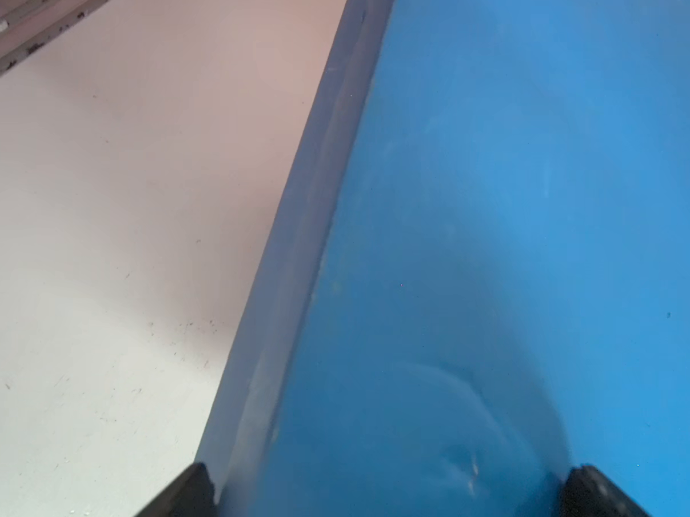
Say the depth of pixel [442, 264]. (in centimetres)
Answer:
8.9
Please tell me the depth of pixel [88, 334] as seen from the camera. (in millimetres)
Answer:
287
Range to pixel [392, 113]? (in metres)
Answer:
0.093
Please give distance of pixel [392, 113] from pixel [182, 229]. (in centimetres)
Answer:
27.3
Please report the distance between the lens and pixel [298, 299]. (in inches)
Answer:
3.3
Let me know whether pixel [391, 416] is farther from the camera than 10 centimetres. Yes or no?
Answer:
No
